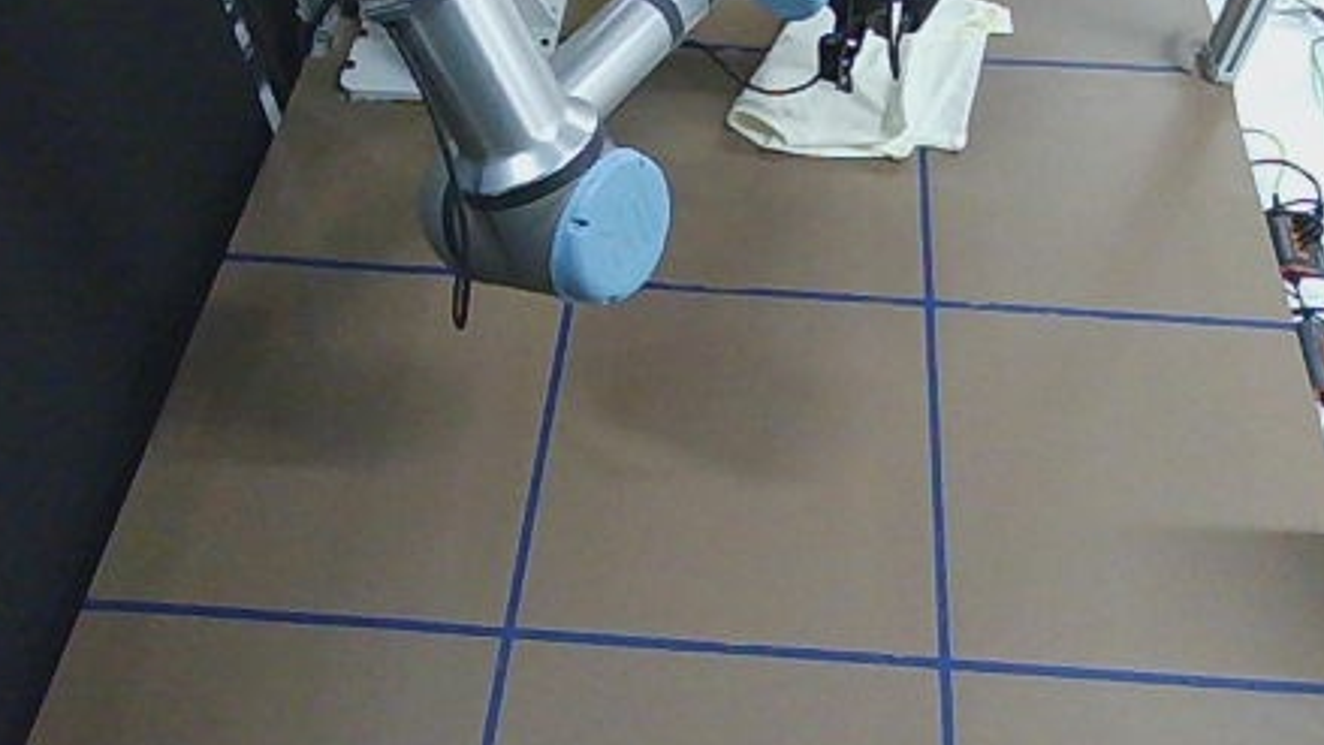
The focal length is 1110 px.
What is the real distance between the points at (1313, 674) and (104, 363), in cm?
119.0
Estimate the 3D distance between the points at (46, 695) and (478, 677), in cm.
38.4
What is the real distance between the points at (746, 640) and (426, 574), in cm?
30.9
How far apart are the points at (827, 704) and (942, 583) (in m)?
0.159
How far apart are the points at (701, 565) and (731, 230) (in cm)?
41.5
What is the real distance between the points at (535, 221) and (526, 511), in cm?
39.6
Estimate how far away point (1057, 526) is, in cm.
108.2
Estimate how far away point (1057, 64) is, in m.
1.458
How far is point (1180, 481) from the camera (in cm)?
111.3
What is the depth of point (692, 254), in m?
1.269
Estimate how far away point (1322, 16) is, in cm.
165.4
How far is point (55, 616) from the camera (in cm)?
106.0
